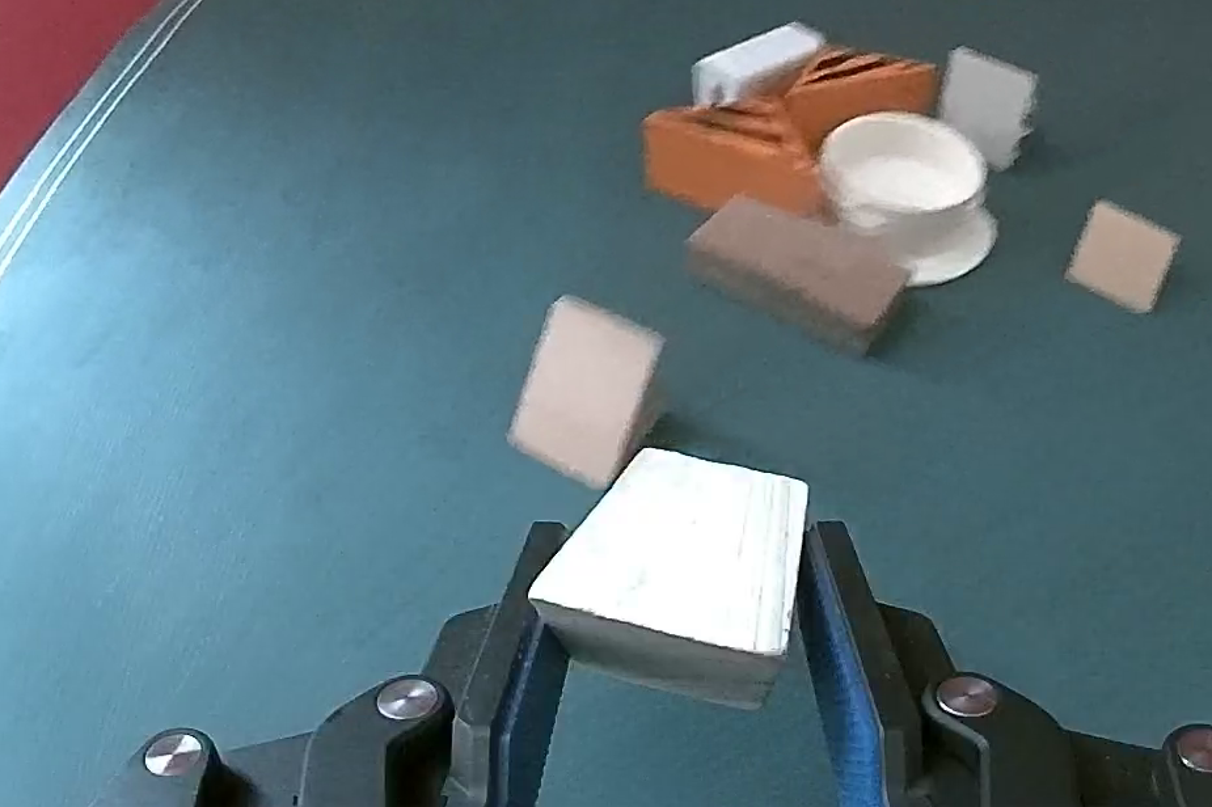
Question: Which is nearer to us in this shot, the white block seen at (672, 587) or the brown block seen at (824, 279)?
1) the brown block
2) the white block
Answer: 2

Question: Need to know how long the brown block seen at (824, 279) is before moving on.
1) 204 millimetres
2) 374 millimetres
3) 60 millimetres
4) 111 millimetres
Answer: 3

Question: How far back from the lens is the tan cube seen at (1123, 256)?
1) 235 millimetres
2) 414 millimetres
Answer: 1

